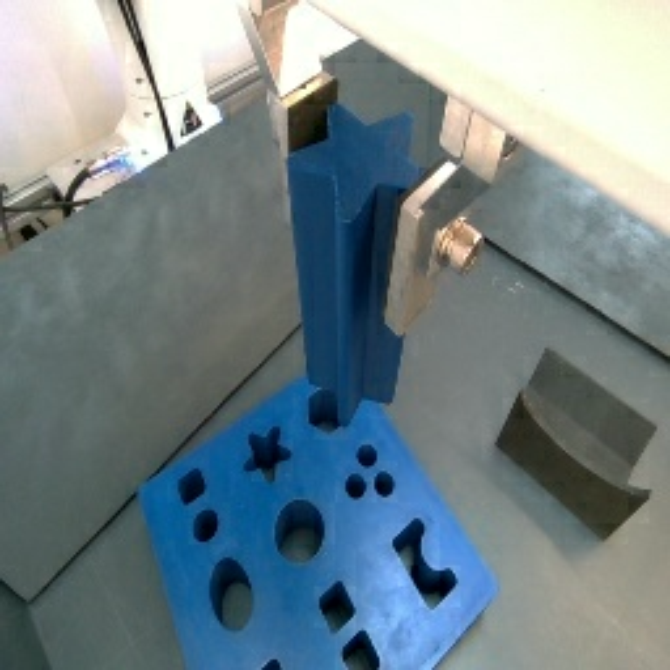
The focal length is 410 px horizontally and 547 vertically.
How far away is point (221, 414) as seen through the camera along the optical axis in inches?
18.54

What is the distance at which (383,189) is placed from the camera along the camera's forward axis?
0.395 ft

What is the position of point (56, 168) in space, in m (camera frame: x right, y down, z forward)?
(-0.491, -0.230, 0.735)

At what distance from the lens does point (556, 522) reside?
1.339 ft

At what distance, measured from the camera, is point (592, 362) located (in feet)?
1.66

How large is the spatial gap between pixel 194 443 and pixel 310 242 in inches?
14.41

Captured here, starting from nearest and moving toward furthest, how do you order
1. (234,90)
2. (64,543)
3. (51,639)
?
1. (51,639)
2. (64,543)
3. (234,90)

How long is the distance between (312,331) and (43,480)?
352 mm

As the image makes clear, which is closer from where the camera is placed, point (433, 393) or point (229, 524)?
point (229, 524)

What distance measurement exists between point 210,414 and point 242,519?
0.432 feet

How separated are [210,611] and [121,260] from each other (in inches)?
10.48

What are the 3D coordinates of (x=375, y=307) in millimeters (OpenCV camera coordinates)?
(17, -8, 148)

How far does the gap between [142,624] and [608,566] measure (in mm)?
435

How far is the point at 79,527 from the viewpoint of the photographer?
39.0 cm

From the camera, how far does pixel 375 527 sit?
0.36 m

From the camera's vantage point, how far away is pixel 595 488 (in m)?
0.38

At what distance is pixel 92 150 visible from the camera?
78.1cm

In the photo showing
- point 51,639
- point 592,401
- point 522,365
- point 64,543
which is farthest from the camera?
point 522,365

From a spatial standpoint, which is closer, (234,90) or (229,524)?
(229,524)

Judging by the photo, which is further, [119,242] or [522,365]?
[522,365]

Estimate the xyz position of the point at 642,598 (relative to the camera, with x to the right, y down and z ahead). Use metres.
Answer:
(0.290, 0.179, 0.373)

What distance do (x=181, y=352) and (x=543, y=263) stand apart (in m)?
0.49

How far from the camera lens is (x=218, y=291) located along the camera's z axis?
47.1 cm
